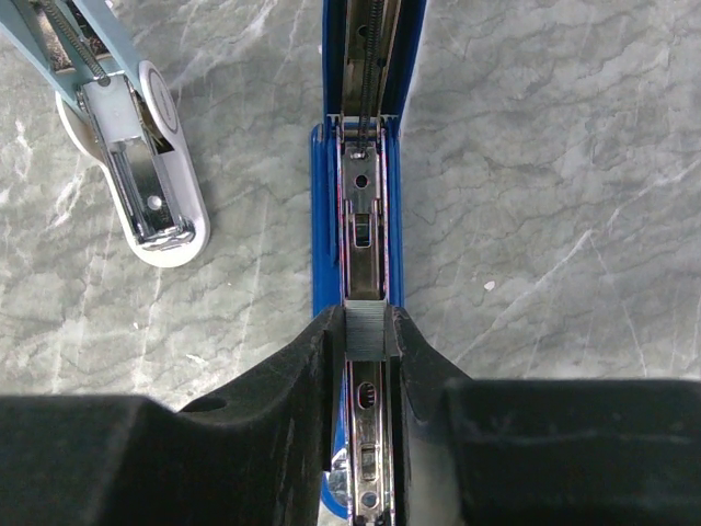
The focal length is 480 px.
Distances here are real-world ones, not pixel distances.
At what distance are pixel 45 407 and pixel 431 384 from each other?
62mm

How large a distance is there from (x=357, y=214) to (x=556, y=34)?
4.22 inches

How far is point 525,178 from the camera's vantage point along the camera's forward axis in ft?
0.595

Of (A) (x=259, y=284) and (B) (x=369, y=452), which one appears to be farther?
(A) (x=259, y=284)

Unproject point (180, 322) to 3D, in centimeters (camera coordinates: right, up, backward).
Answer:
(-6.3, -2.2, -18.1)

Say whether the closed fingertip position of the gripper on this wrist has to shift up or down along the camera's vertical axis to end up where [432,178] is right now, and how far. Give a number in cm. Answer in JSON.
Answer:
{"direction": "up", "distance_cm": 5.0}

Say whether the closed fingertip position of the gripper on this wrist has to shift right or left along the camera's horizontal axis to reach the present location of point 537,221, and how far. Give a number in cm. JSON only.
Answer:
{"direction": "right", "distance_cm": 6.9}

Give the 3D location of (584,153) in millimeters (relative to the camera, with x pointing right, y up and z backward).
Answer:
(93, 43, -181)

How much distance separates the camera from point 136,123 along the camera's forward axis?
0.153 metres

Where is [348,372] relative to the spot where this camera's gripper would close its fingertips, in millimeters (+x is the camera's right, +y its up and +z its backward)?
(-5, -17, -2)

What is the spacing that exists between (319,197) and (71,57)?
0.083 metres

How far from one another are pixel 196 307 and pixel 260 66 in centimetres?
9.1

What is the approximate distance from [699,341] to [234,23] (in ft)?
0.742

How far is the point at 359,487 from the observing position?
154 millimetres

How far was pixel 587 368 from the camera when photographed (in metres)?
0.192

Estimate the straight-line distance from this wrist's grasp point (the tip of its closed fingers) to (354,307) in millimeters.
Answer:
5

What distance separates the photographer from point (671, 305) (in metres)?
0.191

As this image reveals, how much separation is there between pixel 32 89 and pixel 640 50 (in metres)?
0.224

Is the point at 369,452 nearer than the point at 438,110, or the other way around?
the point at 369,452

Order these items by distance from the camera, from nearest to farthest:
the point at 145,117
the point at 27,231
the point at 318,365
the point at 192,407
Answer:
the point at 192,407 < the point at 318,365 < the point at 145,117 < the point at 27,231

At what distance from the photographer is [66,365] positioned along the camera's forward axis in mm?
181

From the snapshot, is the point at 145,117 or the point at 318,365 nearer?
the point at 318,365

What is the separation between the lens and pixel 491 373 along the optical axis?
190mm

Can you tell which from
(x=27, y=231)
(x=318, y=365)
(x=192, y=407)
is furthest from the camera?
(x=27, y=231)

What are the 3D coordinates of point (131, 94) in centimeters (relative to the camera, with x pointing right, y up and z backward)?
(-6.7, 5.1, -14.9)

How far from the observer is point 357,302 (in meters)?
0.151

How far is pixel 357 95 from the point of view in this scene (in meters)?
0.136
